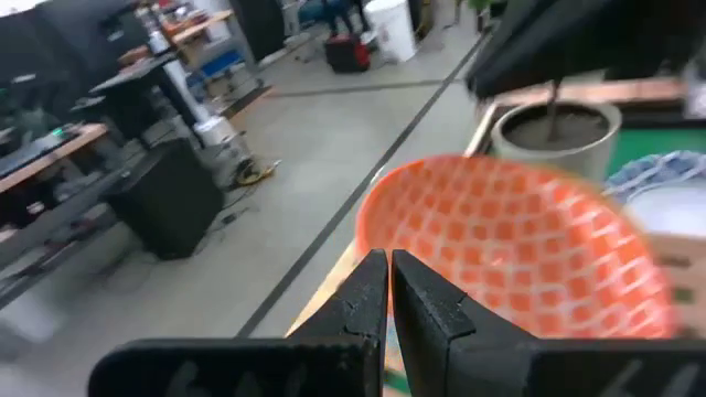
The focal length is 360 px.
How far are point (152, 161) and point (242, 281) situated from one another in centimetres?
93.9

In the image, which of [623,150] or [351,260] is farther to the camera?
[623,150]

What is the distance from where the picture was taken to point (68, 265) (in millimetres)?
2369

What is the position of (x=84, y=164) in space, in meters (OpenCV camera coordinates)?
(-1.705, -0.235, 2.220)

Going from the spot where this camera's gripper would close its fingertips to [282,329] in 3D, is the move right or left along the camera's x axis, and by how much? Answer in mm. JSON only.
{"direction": "left", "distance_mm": 331}

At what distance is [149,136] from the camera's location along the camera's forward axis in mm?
2995

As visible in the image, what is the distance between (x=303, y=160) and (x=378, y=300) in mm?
2740

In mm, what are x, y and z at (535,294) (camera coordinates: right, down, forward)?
(81, 42, 161)

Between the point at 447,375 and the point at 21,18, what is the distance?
353.5 centimetres

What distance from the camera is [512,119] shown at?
1.541ft

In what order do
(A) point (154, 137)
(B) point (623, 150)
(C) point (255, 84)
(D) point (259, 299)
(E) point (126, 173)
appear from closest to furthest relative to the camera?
1. (B) point (623, 150)
2. (D) point (259, 299)
3. (E) point (126, 173)
4. (A) point (154, 137)
5. (C) point (255, 84)

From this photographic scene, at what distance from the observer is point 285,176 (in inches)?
104.31

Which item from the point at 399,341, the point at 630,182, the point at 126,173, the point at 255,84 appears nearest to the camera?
the point at 399,341

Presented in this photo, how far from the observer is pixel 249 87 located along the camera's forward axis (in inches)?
177.05

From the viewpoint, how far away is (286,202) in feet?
7.76

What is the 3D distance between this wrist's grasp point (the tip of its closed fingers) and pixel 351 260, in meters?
0.20

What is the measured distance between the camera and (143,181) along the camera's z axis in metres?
2.00

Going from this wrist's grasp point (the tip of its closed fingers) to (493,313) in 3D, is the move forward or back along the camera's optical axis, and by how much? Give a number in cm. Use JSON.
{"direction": "back", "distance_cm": 4.3}

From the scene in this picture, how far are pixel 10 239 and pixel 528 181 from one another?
8.404ft

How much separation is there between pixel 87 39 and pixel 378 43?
2.61 m

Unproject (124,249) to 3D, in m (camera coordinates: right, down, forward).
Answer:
(-1.642, 0.336, 2.509)

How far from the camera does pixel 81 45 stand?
268.8 cm

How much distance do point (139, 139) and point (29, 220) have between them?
0.95 meters

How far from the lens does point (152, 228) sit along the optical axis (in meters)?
2.08

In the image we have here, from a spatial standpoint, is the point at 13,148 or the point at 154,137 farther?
the point at 154,137

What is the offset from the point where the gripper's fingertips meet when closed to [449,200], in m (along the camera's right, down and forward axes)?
(0.038, -0.020, 0.073)

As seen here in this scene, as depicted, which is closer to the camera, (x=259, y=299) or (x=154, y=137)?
(x=259, y=299)
